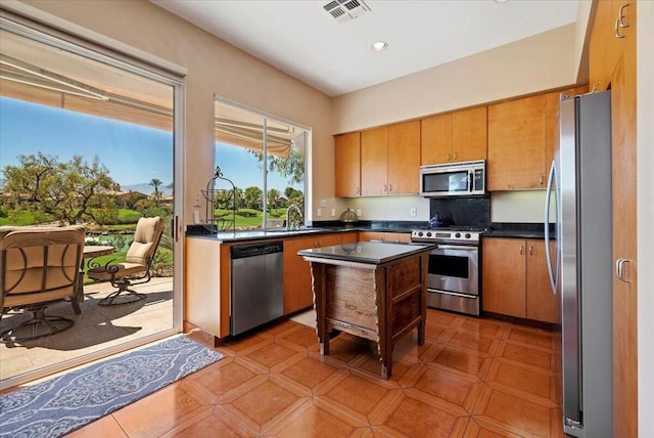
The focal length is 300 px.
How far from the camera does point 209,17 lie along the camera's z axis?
279 cm

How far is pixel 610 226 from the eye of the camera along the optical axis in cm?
139

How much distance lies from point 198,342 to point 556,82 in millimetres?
4290

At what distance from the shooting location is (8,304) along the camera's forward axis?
2012 mm

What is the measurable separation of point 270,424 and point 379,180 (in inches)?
133

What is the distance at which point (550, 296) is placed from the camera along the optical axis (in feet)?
9.58

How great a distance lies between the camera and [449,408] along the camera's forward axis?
1.77m

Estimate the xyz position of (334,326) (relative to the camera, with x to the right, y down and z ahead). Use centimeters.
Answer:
(6, 84, 232)

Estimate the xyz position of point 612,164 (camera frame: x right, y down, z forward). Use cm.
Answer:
(131, -25, 137)

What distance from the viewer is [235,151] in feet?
11.4

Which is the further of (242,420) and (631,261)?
(242,420)

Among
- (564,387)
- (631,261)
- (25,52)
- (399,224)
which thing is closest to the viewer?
(631,261)

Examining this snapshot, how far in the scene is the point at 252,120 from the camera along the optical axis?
370cm

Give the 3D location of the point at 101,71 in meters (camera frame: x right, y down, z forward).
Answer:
(-1.83, -1.20, 2.41)

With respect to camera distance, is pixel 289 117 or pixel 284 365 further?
pixel 289 117

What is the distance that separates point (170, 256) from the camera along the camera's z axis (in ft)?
9.30

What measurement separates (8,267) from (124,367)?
3.38 ft

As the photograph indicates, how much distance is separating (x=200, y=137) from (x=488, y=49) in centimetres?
333

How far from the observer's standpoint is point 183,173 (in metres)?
2.85

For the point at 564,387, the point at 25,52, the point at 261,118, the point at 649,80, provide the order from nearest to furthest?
the point at 649,80 → the point at 564,387 → the point at 25,52 → the point at 261,118

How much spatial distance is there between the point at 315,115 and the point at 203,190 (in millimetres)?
2202

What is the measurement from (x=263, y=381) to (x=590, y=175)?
227 centimetres

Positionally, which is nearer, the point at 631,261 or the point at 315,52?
the point at 631,261
